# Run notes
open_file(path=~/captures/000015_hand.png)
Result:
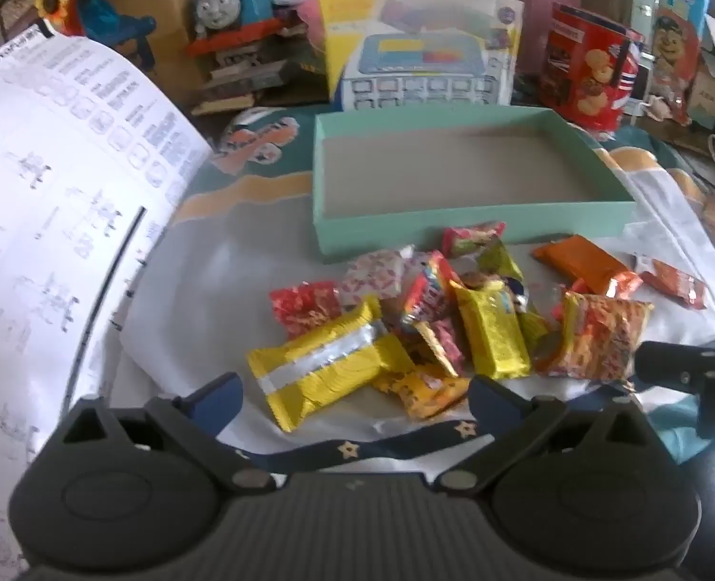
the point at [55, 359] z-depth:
261 mm
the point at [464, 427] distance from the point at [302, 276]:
217 mm
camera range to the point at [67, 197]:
307 mm
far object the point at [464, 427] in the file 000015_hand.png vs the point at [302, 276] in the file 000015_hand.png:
the point at [302, 276] in the file 000015_hand.png
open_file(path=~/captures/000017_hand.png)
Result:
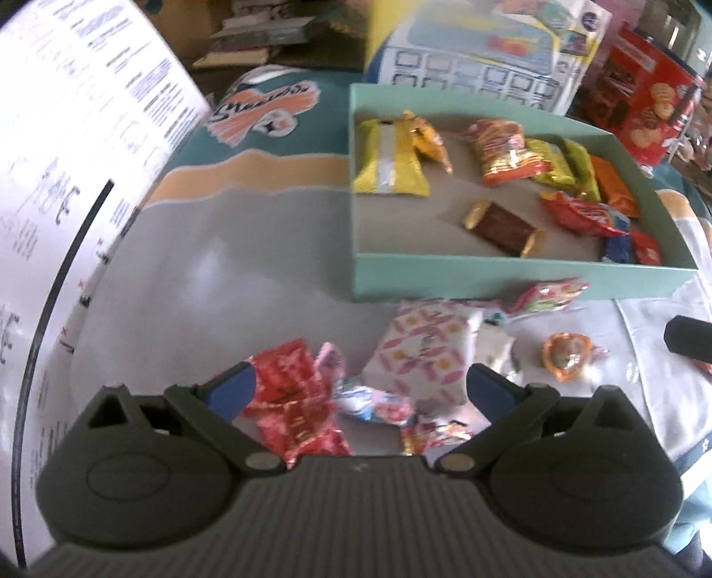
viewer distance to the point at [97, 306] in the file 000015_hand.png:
328 mm
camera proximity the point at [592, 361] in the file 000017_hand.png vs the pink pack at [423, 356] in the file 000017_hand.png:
the pink pack at [423, 356] in the file 000017_hand.png
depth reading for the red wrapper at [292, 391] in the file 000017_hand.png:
187 mm
